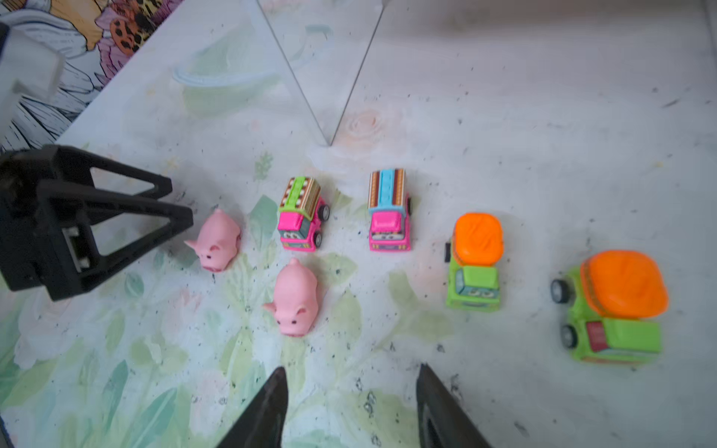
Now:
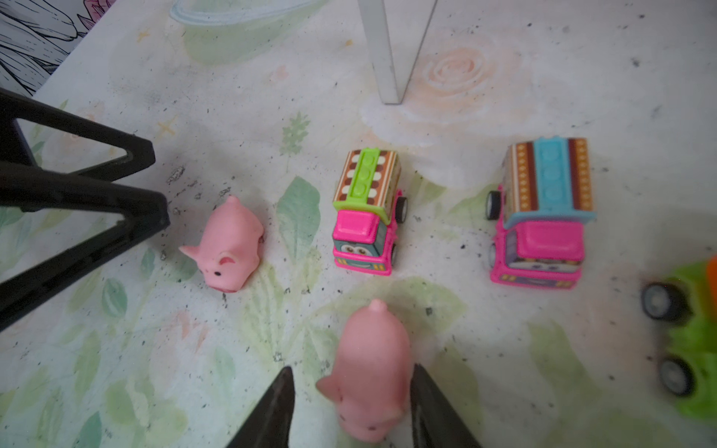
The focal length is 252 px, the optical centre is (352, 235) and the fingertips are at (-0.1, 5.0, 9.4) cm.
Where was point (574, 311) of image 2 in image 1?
[412, 263]
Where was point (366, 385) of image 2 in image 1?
[288, 299]
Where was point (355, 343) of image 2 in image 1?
[282, 281]
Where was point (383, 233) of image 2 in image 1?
[307, 225]
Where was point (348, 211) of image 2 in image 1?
[285, 213]
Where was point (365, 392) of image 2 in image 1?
[287, 302]
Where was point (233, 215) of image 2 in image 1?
[220, 220]
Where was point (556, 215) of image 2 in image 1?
[385, 208]
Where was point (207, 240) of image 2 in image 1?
[202, 236]
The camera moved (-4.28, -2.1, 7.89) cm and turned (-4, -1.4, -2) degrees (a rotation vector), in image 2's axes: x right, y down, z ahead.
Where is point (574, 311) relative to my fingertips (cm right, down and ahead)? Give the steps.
Match in image 1: (412, 263)
Lens distortion: small
Corrected for the turn = (412, 263) rotated by (4, 1.4, 2) degrees = (417, 248)
Disparity in x = 417 - 574 = -157 px
Pixels from centre = 417 - 352 = 65 px
Depth = (focal length * move right - pixels from centre * move ahead) / disparity = (252 * (-4.28) - 65 * 7.89) / (-157) = (-1078.56 - 512.85) / (-157) = -1591.41 / (-157) = 10.1 cm
Right of the camera ≈ 9.0 cm
Down from the camera ≈ 2.8 cm
Offset = (right, down, depth) - fingertips = (9.0, 2.8, 10.1) - (-0.1, 5.0, 9.4) = (9.1, -2.2, 0.7) cm
Would the fingertips close on that exact spot? no
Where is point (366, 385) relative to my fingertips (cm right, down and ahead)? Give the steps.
Match in image 1: (288, 299)
Lens distortion: small
Corrected for the turn = (288, 299) rotated by (4, 1.4, 2) degrees = (294, 278)
Disparity in y = 278 - 385 = -107 px
Pixels from centre = 278 - 235 = 43 px
Depth = (focal length * move down - pixels from centre * move ahead) / disparity = (252 * (-2.1) - 43 * 7.89) / (-107) = (-529.2 - 339.27) / (-107) = -868.47 / (-107) = 8.1 cm
Right of the camera ≈ 0.5 cm
Down from the camera ≈ 4.5 cm
Offset = (right, down, depth) - fingertips = (0.5, 4.5, 8.1) - (-0.1, 5.0, 9.4) = (0.6, -0.5, -1.3) cm
Would the fingertips close on that exact spot? maybe
